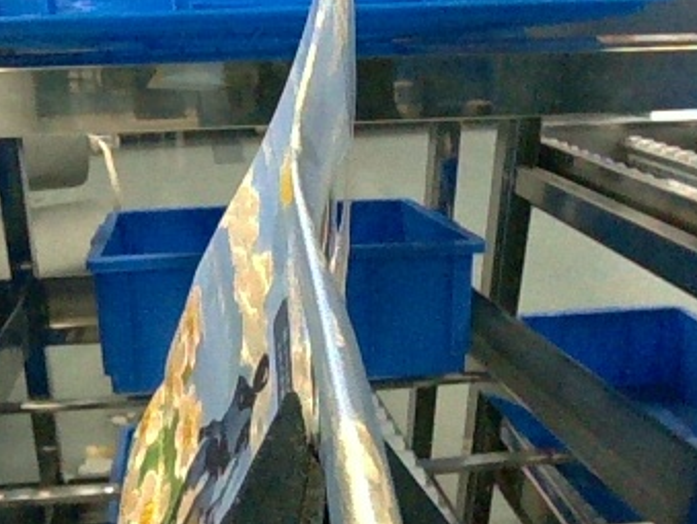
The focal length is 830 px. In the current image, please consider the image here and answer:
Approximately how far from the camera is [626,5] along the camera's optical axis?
1.521 feet

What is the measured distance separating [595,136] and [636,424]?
0.658 m

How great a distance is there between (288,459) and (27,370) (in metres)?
1.216

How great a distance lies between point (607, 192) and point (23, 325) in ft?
2.610

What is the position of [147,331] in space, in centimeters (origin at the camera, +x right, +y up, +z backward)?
(-23.3, -8.1, -93.4)

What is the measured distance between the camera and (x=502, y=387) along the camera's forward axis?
1.070 meters

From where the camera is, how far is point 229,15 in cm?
40.5

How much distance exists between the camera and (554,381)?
3.190ft

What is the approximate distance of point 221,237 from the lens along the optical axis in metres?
0.162

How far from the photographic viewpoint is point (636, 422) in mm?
811

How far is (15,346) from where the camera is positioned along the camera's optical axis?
1062 mm

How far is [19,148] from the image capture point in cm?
108.1

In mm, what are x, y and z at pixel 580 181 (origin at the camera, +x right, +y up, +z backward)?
(297, 105, -1099)

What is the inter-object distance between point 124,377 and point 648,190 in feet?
2.100
